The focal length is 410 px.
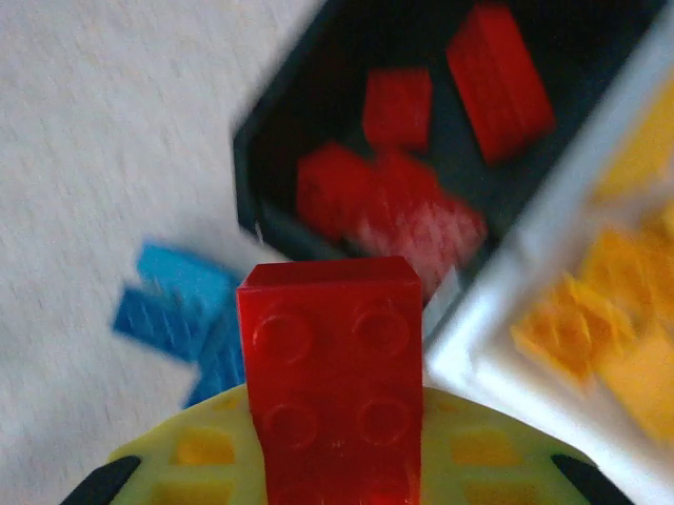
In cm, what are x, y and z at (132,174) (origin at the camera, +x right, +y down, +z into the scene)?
(-14.5, -5.8, 28.8)

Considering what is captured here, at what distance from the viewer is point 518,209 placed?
0.138 metres

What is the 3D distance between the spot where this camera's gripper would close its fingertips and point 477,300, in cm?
6.8

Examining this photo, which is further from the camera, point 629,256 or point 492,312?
point 629,256

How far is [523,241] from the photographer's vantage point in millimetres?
137

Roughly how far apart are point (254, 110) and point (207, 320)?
11.6 cm

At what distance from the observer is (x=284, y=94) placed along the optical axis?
176 mm

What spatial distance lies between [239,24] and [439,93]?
14.9 cm

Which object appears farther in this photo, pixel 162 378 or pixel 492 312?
pixel 162 378

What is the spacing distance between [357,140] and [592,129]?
127 mm

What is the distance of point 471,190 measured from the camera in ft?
0.697

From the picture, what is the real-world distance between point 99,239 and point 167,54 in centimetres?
14.1

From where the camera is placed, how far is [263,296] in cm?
6.8

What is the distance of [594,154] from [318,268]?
0.363 feet

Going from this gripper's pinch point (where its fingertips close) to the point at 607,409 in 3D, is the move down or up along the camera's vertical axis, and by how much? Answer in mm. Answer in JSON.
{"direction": "down", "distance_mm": 35}

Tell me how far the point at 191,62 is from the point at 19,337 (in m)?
0.234

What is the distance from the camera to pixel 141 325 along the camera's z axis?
0.796 feet

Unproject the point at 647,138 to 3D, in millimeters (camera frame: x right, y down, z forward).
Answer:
(126, -48, 166)

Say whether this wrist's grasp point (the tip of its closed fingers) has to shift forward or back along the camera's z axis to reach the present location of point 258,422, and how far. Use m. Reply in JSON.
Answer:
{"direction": "back", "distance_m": 0.020}

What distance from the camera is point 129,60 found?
30.2 cm

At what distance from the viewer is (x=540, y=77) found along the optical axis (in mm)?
214

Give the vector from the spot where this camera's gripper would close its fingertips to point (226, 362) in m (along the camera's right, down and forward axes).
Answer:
(-0.062, 0.023, 0.132)

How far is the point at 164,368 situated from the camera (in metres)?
0.260

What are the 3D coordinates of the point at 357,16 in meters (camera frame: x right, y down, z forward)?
(0.009, -0.109, 0.185)

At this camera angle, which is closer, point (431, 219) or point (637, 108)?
point (637, 108)

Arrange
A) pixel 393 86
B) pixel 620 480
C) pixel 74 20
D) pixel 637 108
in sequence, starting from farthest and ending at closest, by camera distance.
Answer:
pixel 74 20, pixel 393 86, pixel 620 480, pixel 637 108

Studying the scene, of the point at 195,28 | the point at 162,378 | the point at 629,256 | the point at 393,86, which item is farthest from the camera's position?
the point at 195,28
